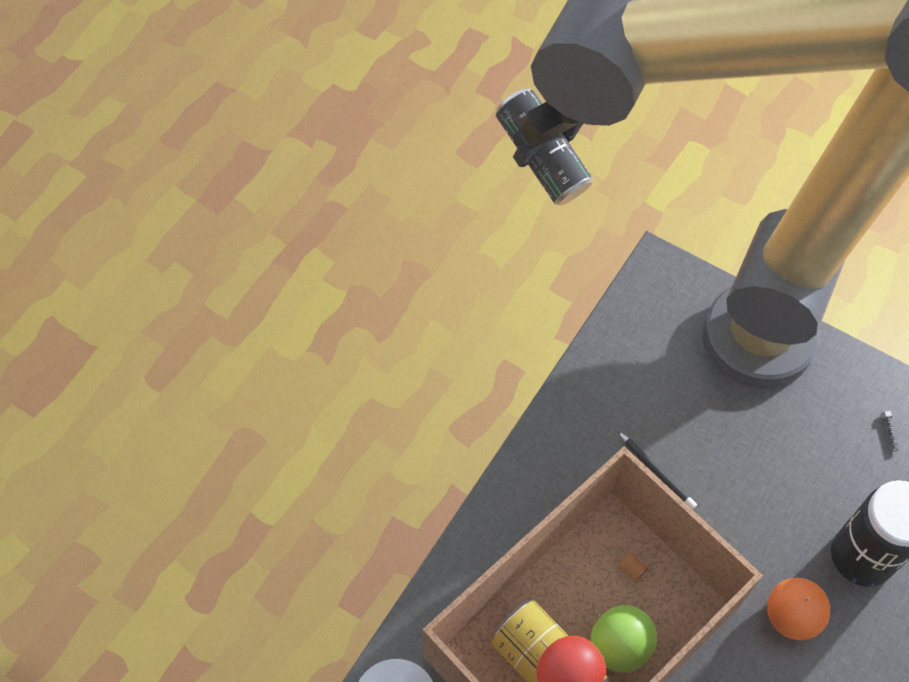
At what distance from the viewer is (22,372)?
2307mm

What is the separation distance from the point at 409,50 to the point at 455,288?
2.041ft

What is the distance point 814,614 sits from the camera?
131.5 centimetres

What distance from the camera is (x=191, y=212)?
248.3 centimetres

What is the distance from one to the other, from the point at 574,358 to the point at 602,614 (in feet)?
1.08

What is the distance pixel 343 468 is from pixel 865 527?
1.13 metres

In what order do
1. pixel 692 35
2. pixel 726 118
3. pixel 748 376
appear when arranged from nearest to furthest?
pixel 692 35
pixel 748 376
pixel 726 118

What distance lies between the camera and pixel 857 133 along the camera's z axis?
44.45 inches

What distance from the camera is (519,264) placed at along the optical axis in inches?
95.58

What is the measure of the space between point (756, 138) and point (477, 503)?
4.732 feet

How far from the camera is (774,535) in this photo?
1.42m

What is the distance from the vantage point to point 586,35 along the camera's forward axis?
3.663 feet

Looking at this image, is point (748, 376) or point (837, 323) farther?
point (837, 323)

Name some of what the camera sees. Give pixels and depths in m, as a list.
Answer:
- pen (659, 471): 1.447 m
- bolt (889, 429): 1.474 m

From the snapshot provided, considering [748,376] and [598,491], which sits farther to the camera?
[748,376]

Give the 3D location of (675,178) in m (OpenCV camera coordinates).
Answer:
(0.459, -0.337, 2.529)

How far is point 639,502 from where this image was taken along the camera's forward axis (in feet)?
4.57

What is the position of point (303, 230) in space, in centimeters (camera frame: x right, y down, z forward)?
(-30.7, -22.4, 246.3)
